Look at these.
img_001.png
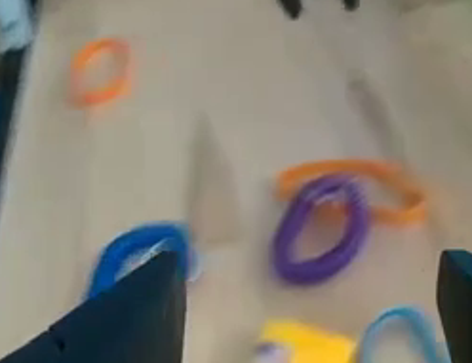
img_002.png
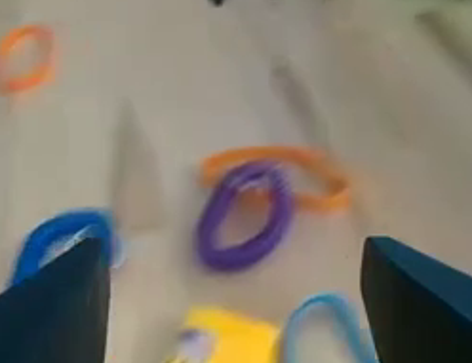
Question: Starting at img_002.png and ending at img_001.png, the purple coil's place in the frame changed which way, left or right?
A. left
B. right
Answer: B

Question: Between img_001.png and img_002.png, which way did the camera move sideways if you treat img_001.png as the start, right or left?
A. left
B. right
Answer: B

